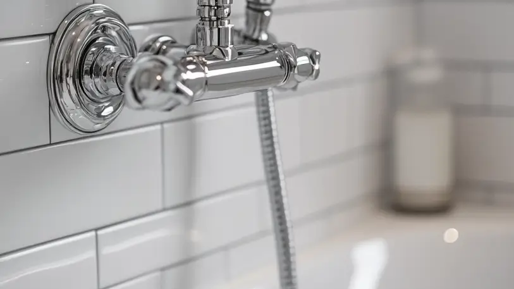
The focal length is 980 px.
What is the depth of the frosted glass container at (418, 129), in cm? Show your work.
Endpoints: (422, 48), (422, 212)
Real size ~ 24.9 cm
Size in pixels = 212 - 48 = 164 px
Distance = focal length * real size / size in pixels = 980 * 24.9 / 164 = 148.8 cm
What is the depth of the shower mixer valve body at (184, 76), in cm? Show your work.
Endpoints: (47, 67), (319, 67)
Real size ~ 25.7 cm
Size in pixels = 319 - 47 = 272 px
Distance = focal length * real size / size in pixels = 980 * 25.7 / 272 = 92.6 cm
